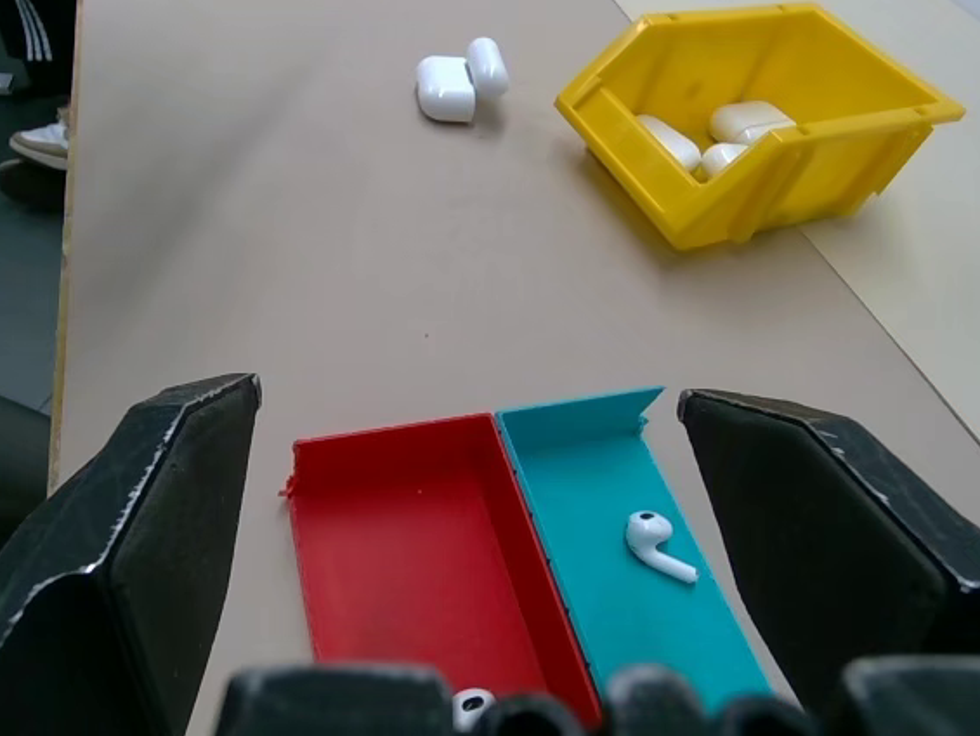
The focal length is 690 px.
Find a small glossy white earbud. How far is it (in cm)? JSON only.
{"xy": [649, 530], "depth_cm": 23.7}
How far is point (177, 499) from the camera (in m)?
0.068
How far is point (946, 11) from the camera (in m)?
0.617
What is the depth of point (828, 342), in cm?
32.6
